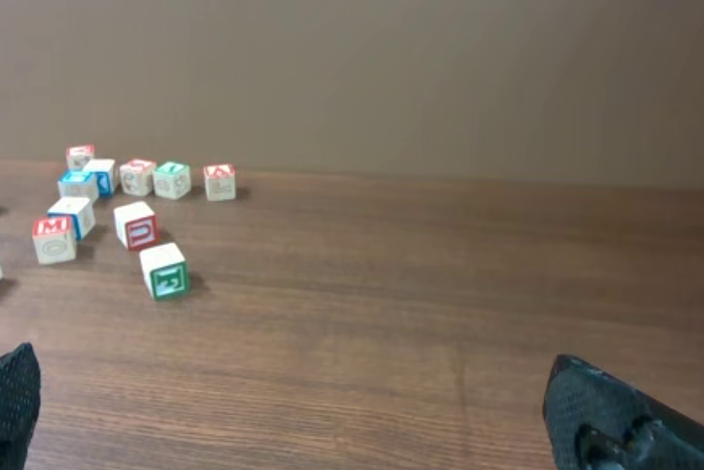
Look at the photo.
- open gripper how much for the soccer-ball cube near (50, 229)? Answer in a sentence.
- A grasp on the soccer-ball cube near (50, 229) requires a jaw opening of about 3.4 centimetres.
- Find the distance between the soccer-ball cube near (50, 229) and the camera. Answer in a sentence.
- In this image, the depth of the soccer-ball cube near (50, 229) is roughly 45.8 centimetres.
